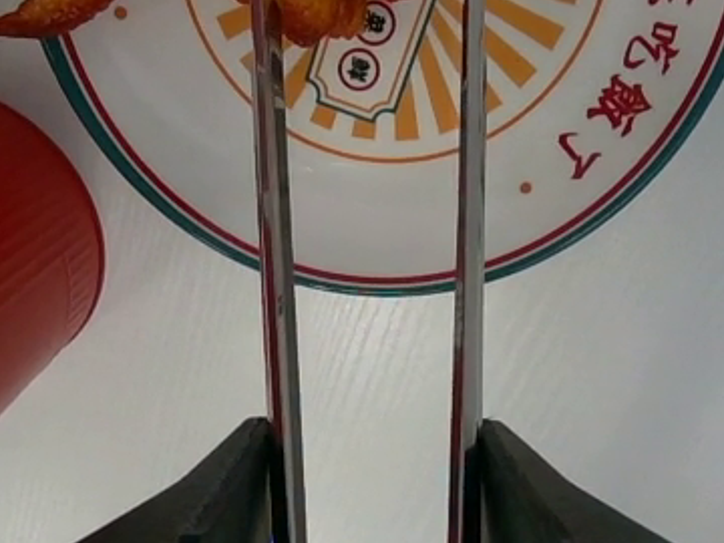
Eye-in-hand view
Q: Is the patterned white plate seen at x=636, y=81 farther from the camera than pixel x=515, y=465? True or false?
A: True
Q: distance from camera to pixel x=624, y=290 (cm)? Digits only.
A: 26.7
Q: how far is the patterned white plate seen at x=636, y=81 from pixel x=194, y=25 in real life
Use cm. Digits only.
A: 13.1
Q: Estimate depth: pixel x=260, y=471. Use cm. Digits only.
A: 12.6
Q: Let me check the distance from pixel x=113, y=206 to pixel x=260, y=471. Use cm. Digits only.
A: 17.1
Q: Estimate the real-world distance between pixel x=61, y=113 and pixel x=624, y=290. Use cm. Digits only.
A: 19.6
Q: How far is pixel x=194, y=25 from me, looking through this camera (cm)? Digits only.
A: 24.2
